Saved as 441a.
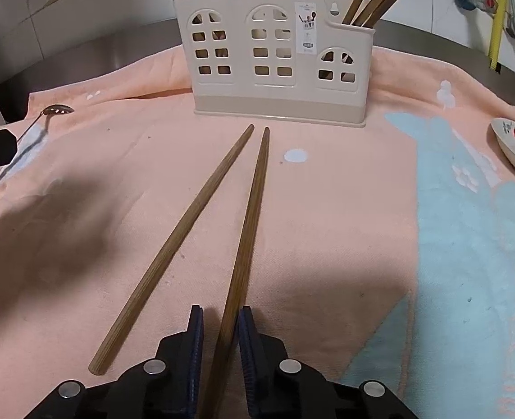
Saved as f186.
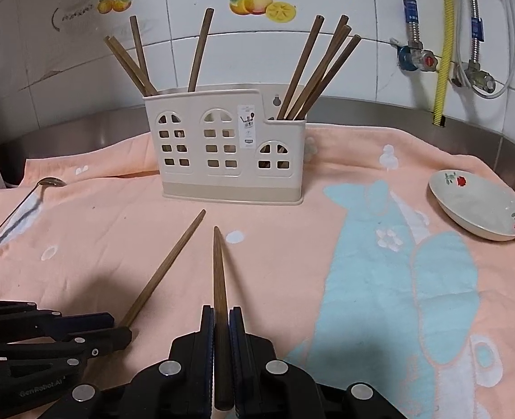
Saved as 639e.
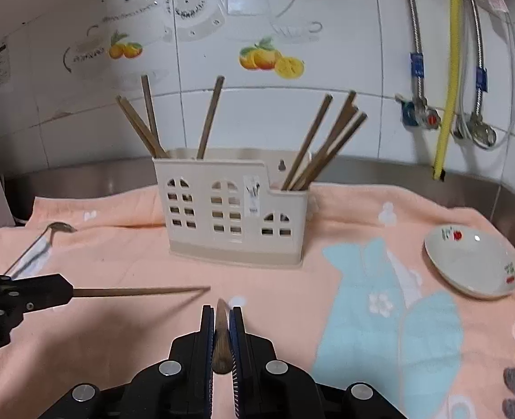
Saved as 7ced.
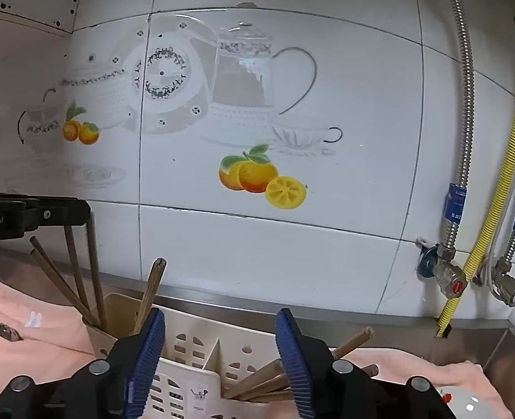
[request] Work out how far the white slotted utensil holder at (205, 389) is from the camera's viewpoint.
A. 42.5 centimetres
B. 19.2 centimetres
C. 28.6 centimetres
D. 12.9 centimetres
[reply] B.
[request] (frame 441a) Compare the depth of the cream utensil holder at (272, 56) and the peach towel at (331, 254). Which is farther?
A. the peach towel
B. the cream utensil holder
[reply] B.
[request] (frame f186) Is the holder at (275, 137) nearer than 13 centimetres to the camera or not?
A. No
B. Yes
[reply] A.
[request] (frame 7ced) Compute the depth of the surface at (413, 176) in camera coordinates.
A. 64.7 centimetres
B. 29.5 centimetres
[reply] B.
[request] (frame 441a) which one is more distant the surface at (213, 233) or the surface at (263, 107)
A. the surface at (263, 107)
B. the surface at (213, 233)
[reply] A.
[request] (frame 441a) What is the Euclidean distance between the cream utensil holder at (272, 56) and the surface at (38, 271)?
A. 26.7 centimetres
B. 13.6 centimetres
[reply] A.
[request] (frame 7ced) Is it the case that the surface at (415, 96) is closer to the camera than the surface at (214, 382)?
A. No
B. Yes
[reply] A.
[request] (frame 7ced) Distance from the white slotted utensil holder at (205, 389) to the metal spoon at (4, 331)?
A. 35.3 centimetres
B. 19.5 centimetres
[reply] A.
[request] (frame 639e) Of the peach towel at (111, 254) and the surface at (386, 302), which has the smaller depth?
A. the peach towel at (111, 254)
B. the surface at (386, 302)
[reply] B.
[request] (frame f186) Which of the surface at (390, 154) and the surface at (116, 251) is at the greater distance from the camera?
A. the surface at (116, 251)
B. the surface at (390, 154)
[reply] B.
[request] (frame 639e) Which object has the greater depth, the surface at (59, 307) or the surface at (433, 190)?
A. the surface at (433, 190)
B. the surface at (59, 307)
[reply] A.
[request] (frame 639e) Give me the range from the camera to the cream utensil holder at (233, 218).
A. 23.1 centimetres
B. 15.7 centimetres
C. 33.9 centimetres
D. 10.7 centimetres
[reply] C.
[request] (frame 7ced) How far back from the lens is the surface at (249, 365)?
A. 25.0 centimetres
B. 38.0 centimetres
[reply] A.
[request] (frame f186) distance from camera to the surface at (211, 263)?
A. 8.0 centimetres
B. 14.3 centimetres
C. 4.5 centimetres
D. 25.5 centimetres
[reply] D.
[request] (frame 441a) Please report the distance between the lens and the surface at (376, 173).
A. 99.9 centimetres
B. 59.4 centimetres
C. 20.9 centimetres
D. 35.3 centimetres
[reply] C.
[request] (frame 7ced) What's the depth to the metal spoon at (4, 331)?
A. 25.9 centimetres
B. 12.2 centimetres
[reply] A.
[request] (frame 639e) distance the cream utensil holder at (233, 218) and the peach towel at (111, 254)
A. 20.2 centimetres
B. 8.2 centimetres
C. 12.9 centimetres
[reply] A.
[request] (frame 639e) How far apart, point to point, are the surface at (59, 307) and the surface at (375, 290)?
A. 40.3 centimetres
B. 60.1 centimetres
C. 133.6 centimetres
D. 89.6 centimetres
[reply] A.
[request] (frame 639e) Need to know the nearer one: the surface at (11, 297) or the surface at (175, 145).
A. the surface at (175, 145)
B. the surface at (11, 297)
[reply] B.
